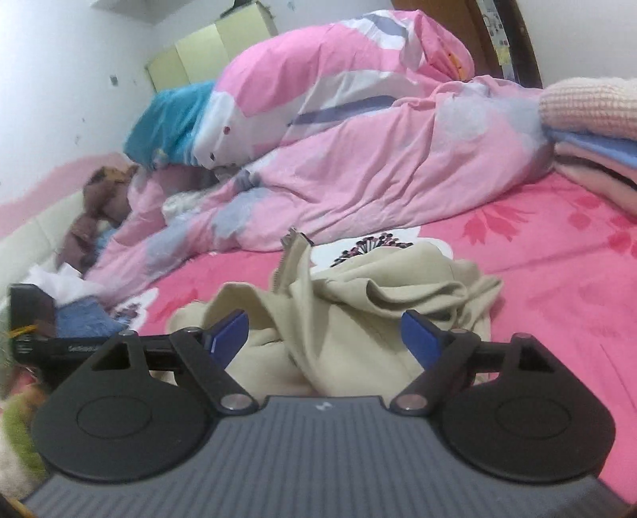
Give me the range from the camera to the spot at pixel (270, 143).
Around 72.1 cm.
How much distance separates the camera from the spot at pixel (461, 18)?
That's 166.3 cm.
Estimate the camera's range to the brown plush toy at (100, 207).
Depth: 105.2 cm.
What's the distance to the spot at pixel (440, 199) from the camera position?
About 46.3 cm.
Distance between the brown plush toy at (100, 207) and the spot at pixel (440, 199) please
approx 134.3 cm
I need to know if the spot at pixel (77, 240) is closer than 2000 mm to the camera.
yes
